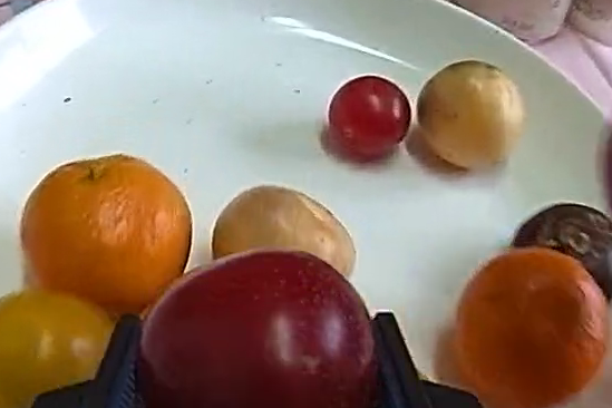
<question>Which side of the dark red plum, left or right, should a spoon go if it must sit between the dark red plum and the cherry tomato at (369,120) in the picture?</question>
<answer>right</answer>
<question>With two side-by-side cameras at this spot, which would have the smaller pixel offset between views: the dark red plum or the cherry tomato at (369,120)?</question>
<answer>the cherry tomato</answer>
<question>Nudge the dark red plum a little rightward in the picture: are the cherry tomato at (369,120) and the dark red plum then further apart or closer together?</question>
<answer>closer together</answer>
